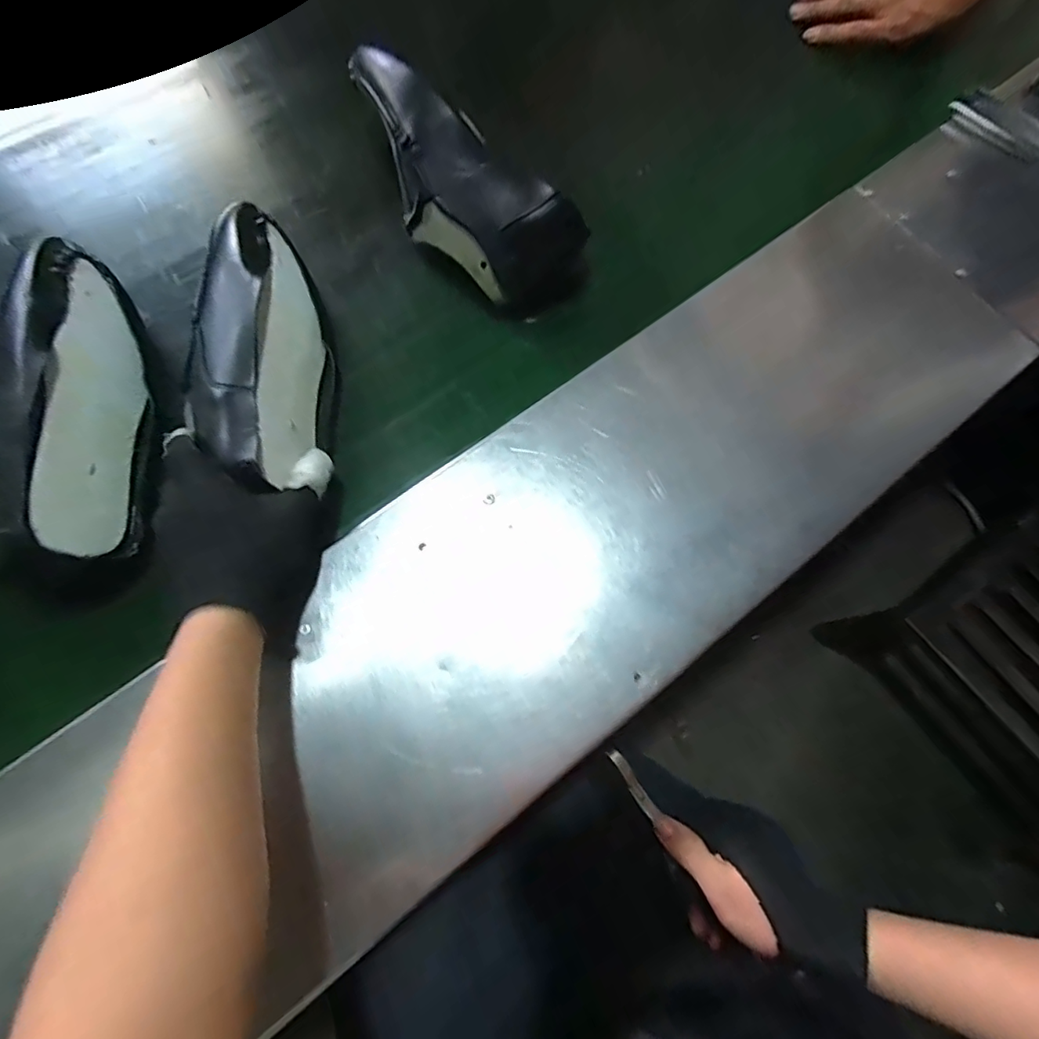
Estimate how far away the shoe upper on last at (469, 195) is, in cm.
48.3
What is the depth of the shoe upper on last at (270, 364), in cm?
42.3
